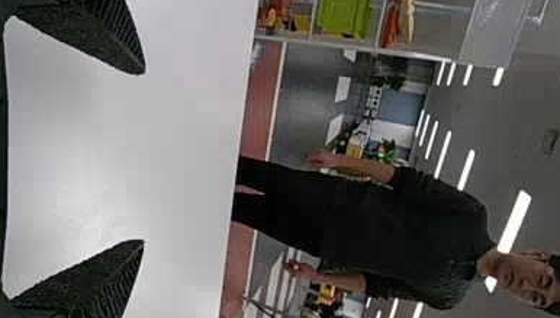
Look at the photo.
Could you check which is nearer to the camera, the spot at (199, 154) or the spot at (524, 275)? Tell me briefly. The spot at (199, 154), I think.
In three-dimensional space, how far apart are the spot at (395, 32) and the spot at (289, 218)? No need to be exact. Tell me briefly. Just about 0.9m.
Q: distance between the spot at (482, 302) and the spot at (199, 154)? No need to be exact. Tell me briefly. roughly 4.7m
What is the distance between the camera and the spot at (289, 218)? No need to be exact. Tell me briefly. Looks like 1.3m.
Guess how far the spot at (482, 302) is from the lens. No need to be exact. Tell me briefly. It's roughly 3.9m from the lens.
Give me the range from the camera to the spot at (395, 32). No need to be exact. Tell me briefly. It's about 1.3m away.
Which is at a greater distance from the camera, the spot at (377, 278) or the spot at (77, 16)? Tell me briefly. The spot at (377, 278), I'd say.
